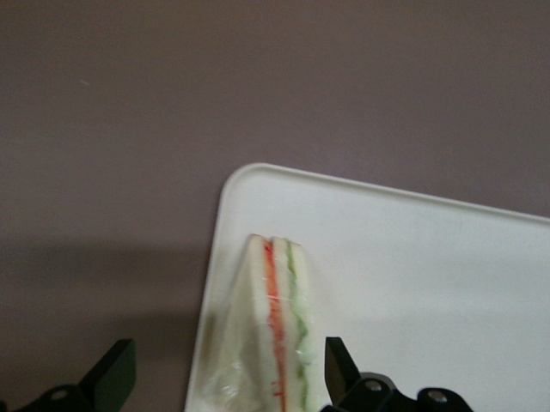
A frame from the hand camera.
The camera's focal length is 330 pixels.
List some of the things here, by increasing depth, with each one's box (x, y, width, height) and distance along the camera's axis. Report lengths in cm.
- wrapped sandwich: [207, 235, 113, 177]; 21.0 cm
- white tray: [186, 164, 364, 248]; 31.6 cm

